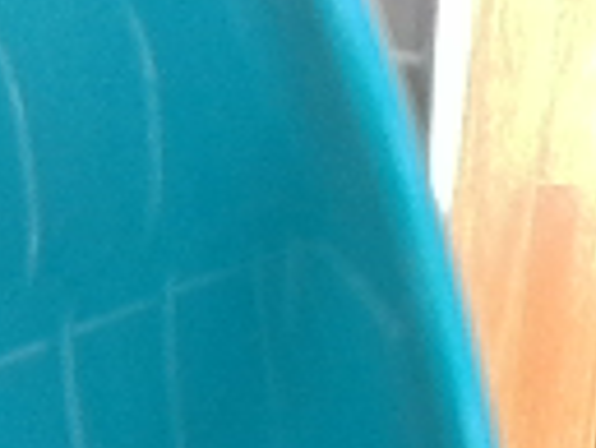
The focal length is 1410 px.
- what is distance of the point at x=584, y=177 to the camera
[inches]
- 16 in
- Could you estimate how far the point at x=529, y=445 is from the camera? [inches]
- 16 in
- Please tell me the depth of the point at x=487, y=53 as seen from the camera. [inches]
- 15 in
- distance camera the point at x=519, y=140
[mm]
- 384 mm
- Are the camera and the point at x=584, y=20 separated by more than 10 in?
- Yes
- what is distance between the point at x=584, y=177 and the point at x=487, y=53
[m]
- 0.05 m
